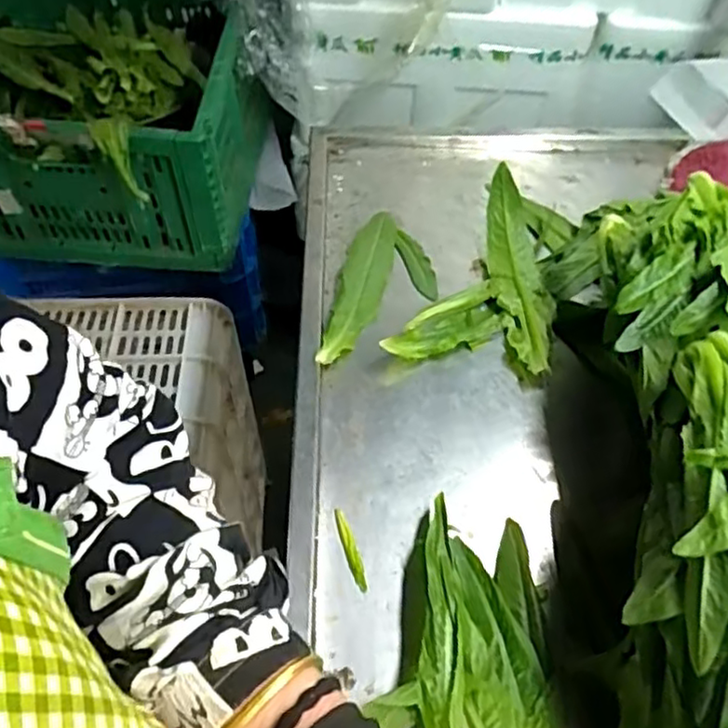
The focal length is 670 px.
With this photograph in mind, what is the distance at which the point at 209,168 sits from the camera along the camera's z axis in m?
0.809

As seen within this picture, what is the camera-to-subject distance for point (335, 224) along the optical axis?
0.704m

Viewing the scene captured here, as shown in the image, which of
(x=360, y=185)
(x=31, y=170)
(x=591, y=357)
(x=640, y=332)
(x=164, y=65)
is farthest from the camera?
(x=164, y=65)

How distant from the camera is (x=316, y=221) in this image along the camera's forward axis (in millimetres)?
692

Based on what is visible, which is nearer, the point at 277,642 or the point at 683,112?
the point at 277,642

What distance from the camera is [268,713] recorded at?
0.875 feet

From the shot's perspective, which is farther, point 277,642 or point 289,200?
point 289,200

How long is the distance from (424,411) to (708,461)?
26.4 cm

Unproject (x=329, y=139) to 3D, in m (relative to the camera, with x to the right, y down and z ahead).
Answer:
(-0.040, -0.257, 0.771)

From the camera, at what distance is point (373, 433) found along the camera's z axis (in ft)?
1.865

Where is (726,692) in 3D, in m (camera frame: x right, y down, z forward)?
(0.182, 0.165, 0.338)

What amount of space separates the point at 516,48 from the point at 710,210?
1.791 feet

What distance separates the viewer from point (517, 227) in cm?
67.3

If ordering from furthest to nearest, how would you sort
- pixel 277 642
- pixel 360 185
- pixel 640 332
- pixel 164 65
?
pixel 164 65 → pixel 360 185 → pixel 640 332 → pixel 277 642

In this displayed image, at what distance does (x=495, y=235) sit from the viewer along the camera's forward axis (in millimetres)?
674

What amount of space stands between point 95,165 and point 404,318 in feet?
1.470

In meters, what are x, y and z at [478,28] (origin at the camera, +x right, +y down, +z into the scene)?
(0.159, -0.464, 0.931)

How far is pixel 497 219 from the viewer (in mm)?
671

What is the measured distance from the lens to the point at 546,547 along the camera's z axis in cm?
51.8

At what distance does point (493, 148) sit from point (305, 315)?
340mm

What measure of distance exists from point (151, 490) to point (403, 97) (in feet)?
2.881

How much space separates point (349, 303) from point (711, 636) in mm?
411

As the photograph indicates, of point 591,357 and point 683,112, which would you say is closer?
point 591,357
